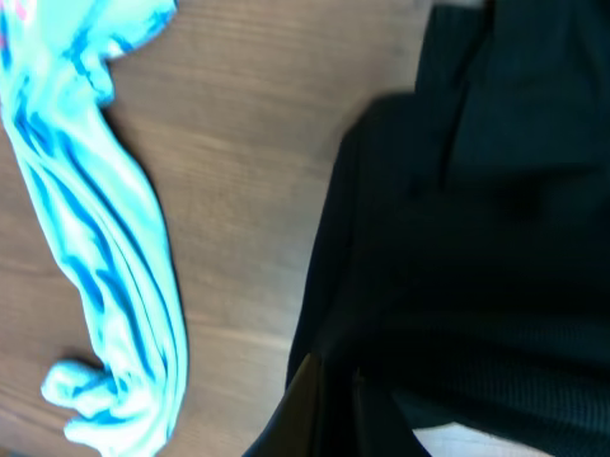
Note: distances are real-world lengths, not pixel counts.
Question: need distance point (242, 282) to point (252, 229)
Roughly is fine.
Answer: Best guess: 0.05 meters.

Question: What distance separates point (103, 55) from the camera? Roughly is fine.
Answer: I'd say 0.30 meters.

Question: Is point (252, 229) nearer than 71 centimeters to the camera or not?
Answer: Yes

